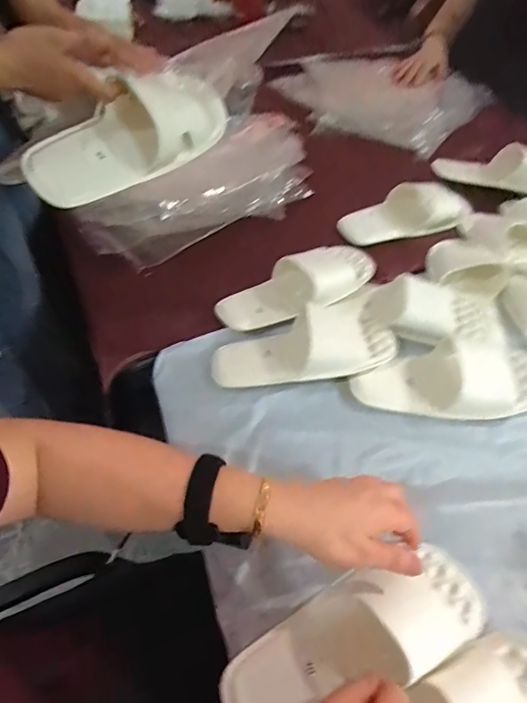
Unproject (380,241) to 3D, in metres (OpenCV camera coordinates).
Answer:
(0.194, -0.184, 0.760)

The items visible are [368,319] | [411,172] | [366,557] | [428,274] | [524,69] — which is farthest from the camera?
[524,69]

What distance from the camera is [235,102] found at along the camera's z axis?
91.5 centimetres

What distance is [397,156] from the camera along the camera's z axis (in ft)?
2.89

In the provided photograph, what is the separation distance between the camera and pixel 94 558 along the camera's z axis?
623 mm

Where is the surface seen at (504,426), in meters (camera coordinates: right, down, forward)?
(0.287, 0.089, 0.544)

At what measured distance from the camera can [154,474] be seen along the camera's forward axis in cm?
36.0

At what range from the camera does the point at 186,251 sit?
724mm

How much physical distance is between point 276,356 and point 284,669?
0.33m

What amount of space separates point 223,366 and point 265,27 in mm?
511

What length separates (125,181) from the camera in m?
0.56

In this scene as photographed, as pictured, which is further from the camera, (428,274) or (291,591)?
(428,274)

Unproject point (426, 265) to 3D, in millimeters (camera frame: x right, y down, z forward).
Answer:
(254, -134, 715)

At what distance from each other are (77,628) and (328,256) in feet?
1.82

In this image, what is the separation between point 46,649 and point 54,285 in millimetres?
463

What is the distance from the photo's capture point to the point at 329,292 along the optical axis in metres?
0.63

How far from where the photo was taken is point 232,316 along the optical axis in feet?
2.04

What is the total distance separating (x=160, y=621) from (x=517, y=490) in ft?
1.36

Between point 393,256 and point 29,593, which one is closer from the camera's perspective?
point 29,593

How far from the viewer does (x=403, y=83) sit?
1.08m

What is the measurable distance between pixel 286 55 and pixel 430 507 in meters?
1.11

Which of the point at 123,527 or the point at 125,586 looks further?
the point at 125,586

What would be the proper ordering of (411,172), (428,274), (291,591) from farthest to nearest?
(411,172), (428,274), (291,591)
